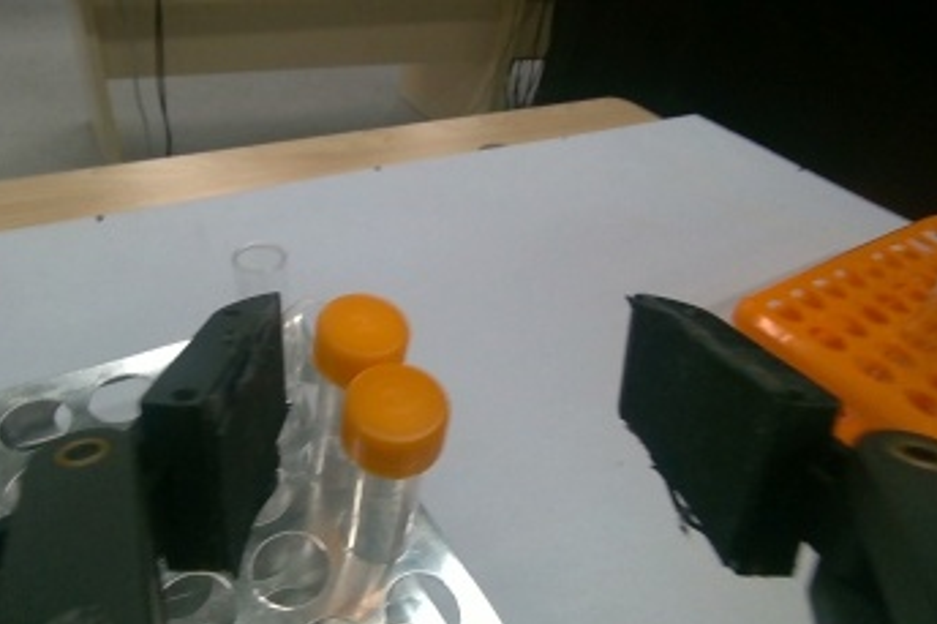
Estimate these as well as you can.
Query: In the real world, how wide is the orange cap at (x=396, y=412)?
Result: A gripper closing on the orange cap at (x=396, y=412) needs an opening of about 0.019 m.
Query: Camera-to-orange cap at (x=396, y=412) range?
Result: The distance between the camera and the orange cap at (x=396, y=412) comes out to 0.111 m.
